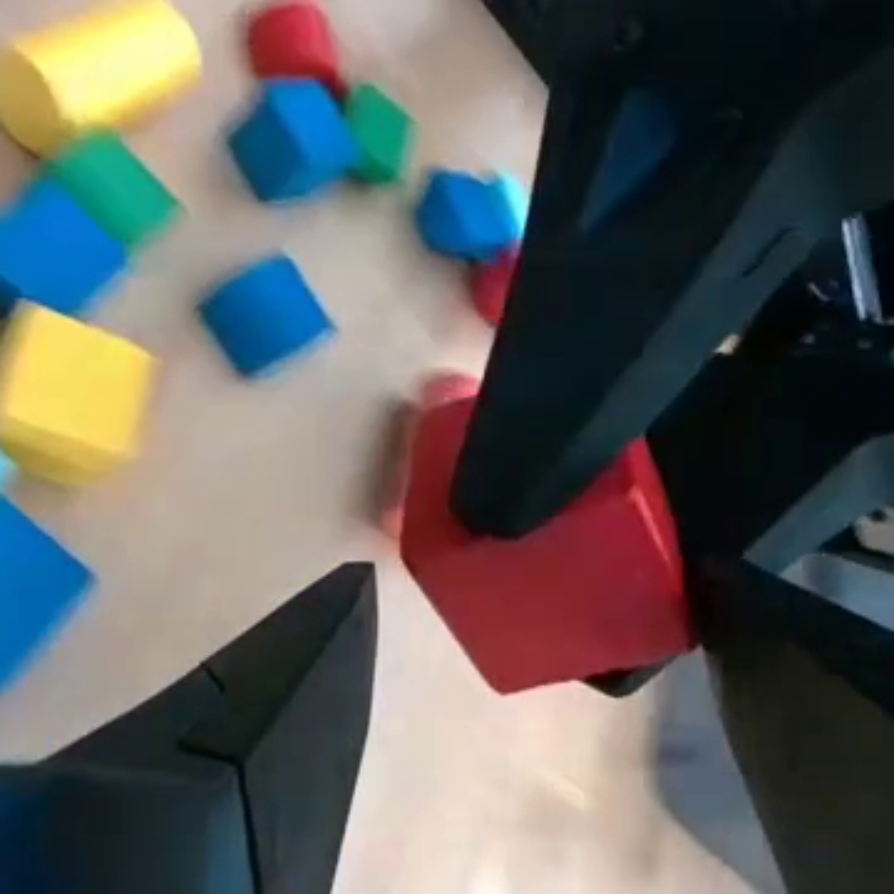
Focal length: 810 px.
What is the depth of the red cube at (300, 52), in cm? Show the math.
Actual size ≈ 3.2 cm
Opposite edges: (251, 64), (333, 45)
Apparent size = √((333 - 251)² + (64 - 45)²) = 84 px
Depth = focal length · actual size / apparent size = 810 · 3.2 / 84 = 30.9 cm
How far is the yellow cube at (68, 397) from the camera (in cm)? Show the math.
Actual size ≈ 3.9 cm
Opposite edges: (42, 476), (92, 326)
Apparent size = √((92 - 42)² + (476 - 326)²) = 158 px
Depth = focal length · actual size / apparent size = 810 · 3.9 / 158 = 20.0 cm
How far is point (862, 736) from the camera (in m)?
0.066
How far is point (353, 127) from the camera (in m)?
0.302
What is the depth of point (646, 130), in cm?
10.8
